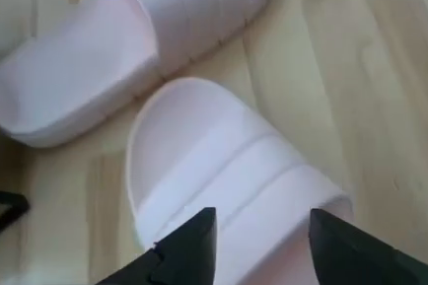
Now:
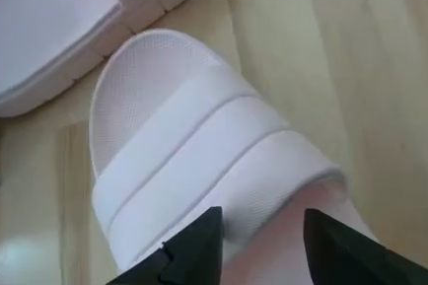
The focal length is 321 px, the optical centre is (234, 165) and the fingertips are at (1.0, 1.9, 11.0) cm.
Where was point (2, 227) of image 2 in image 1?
[32, 249]
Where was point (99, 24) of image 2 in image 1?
[135, 71]
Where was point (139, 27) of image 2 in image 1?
[168, 73]
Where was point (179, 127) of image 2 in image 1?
[215, 161]
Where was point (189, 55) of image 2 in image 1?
[220, 101]
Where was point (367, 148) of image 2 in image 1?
[367, 181]
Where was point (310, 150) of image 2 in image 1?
[324, 181]
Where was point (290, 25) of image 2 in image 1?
[298, 77]
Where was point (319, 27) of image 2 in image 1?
[323, 80]
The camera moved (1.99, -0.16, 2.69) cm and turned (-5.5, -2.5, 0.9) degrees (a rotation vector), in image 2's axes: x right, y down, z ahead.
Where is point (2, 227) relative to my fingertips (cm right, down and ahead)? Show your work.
Same point in image 1: (32, 249)
Lens distortion: small
Without the rotation = (32, 249) rotated by (5.5, 2.5, -0.9) degrees = (56, 218)
Parallax in x = 56 − 2 = 54 px
Pixels from centre = 56 − 234 = -178 px
Depth = (focal length × move right − pixels from centre × move ahead) ÷ parallax = (321 × 1.99 − (-178) × 2.69) ÷ 54 = (638.79 − (-478.82)) ÷ 54 = 1117.61 ÷ 54 = 20.7 cm
Right of the camera ≈ -15.2 cm
Down from the camera ≈ 4.0 cm
Offset = (right, down, depth) − fingertips = (-15.2, 4.0, 20.7) − (1.0, 1.9, 11.0) = (-16.2, 2.1, 9.7) cm
Between the fingers? no
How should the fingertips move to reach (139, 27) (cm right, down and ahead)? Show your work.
Same point in image 1: (168, 73)
Lens distortion: small
Without the rotation = (168, 73) rotated by (5.5, 2.5, -0.9) degrees = (179, 41)
Parallax in x = 179 − 139 = 40 px
Pixels from centre = 179 − 234 = -55 px
Depth = (focal length × move right − pixels from centre × move ahead) ÷ parallax = (321 × 1.99 − (-55) × 2.69) ÷ 40 = (638.79 − (-147.95)) ÷ 40 = 786.74 ÷ 40 = 19.7 cm
Right of the camera = (x − centre x) × depth ÷ focal length = (139 − 234) × 19.7 ÷ 321 = -5.8 cm
Down from the camera = (y − centre y) × depth ÷ focal length = (27 − 165) × 19.7 ÷ 321 = -8.5 cm
Offset = (right, down, depth) − fingertips = (-5.8, -8.5, 19.7) − (1.0, 1.9, 11.0) = (-6.8, -10.4, 8.7) cm
Between the fingers? no
